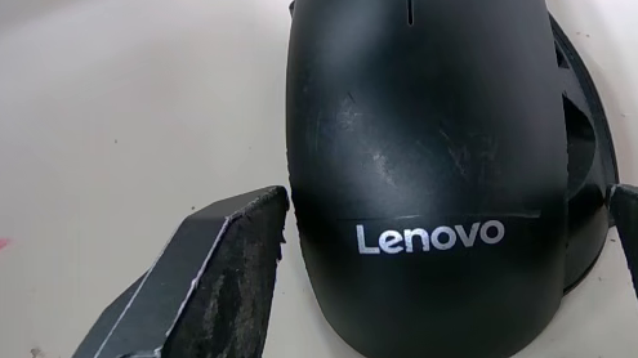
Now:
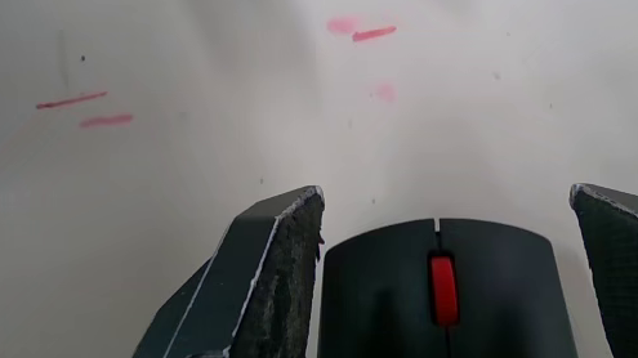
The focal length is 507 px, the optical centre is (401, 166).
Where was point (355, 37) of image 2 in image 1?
out of view
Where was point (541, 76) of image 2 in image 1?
out of view
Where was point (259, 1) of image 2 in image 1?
out of view
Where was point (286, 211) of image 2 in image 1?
on the gripper
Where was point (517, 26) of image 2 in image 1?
out of view
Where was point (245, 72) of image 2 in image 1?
out of view
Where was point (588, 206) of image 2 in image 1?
on the gripper
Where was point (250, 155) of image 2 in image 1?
out of view
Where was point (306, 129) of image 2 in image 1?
out of view
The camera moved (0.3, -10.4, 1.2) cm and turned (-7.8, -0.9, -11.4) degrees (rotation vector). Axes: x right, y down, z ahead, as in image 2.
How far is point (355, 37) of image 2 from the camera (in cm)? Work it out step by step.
Same point in image 1: out of view, so can't triangulate
Depth ≈ 16.1 cm
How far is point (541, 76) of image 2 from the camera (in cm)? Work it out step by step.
Same point in image 1: out of view, so can't triangulate
Depth ≈ 15.4 cm
